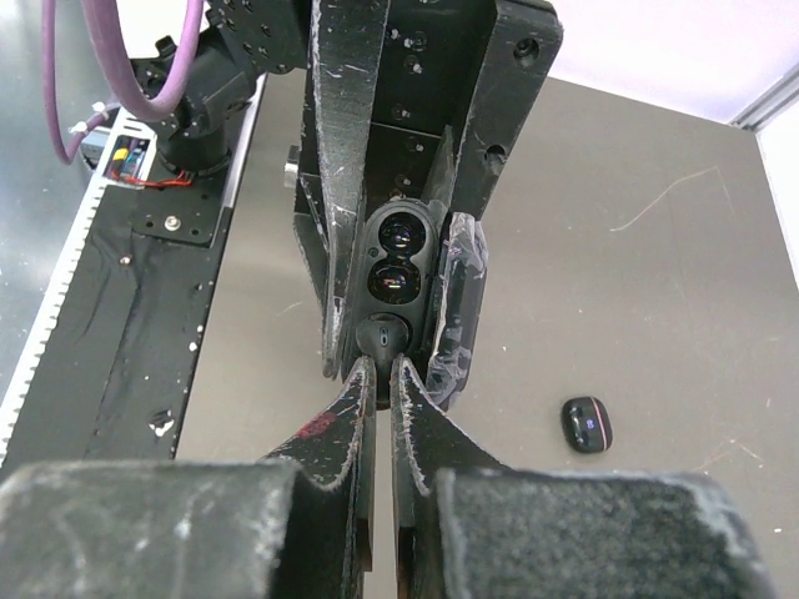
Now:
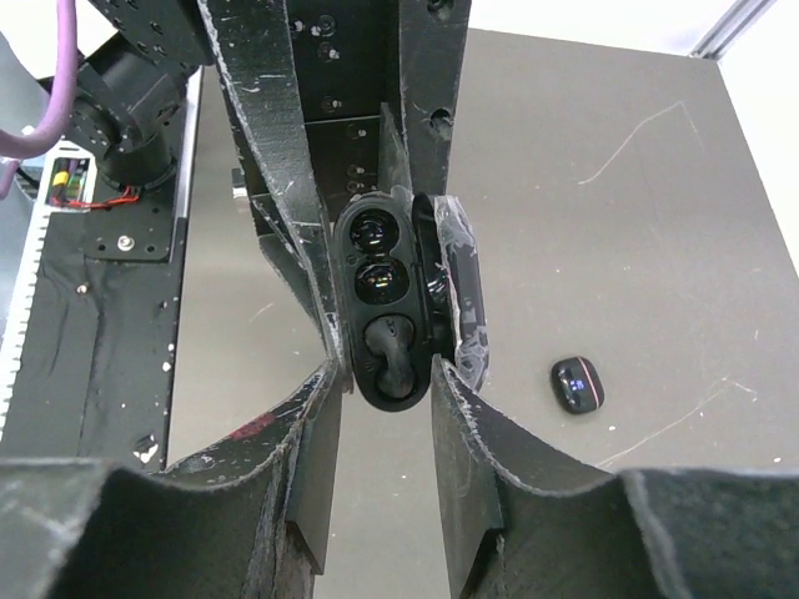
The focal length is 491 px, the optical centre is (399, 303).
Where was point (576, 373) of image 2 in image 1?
[587, 413]
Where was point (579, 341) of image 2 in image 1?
[594, 382]
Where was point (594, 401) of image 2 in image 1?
[602, 442]
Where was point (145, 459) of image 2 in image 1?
[159, 433]
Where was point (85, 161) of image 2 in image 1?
[145, 142]
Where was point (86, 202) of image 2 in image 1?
[141, 180]
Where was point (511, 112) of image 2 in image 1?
[552, 154]
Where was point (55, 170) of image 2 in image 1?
[117, 146]
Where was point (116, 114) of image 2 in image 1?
[192, 101]
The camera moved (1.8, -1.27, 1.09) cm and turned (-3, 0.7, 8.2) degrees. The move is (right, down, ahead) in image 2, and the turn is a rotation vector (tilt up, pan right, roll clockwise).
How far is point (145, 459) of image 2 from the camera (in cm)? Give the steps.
In image 1: (159, 433)
Lens distortion: small
Corrected for the turn = (159, 433) rotated by (3, -0.7, -8.2) degrees = (174, 439)
Shift in x = 174 - 145 = 29 px
Pixels from centre = 174 - 399 = -225 px
Depth = (focal length · move right - pixels from centre · move ahead) / shift = (491 · 1.8 - (-225) · 1.09) / 29 = (883.8 - (-245.25)) / 29 = 1129.05 / 29 = 38.9 cm
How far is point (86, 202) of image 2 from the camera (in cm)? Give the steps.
In image 1: (141, 180)
Lens distortion: small
Corrected for the turn = (141, 180) rotated by (3, -0.7, -8.2) degrees = (113, 191)
Shift in x = 113 - 86 = 27 px
Pixels from centre = 113 - 399 = -286 px
Depth = (focal length · move right - pixels from centre · move ahead) / shift = (491 · 1.8 - (-286) · 1.09) / 27 = (883.8 - (-311.74)) / 27 = 1195.54 / 27 = 44.3 cm
